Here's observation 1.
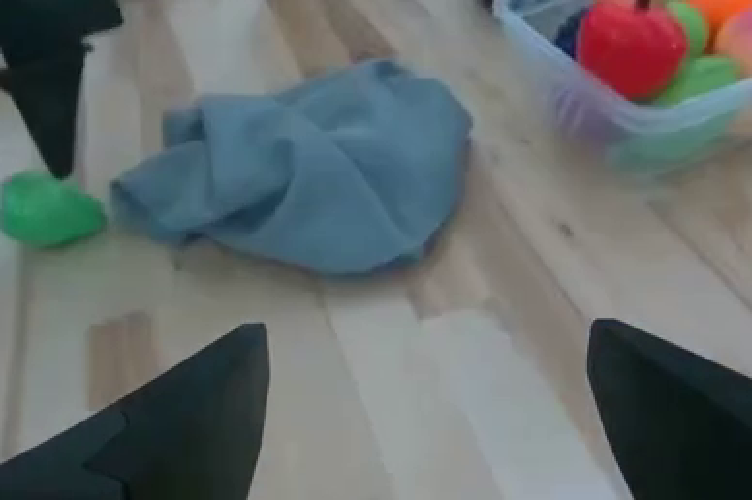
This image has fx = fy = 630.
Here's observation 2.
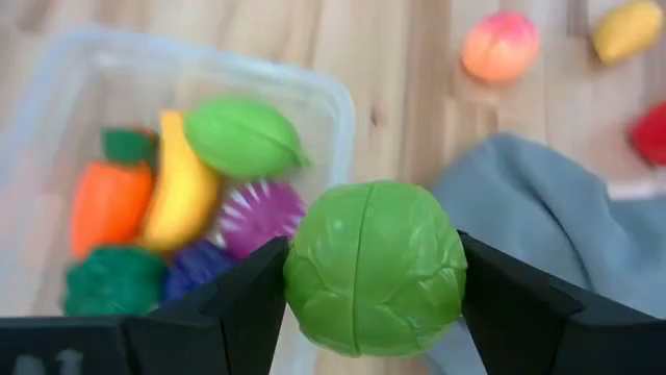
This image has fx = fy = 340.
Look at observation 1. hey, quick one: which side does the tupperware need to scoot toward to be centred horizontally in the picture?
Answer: Left.
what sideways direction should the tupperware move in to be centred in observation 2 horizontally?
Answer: Right.
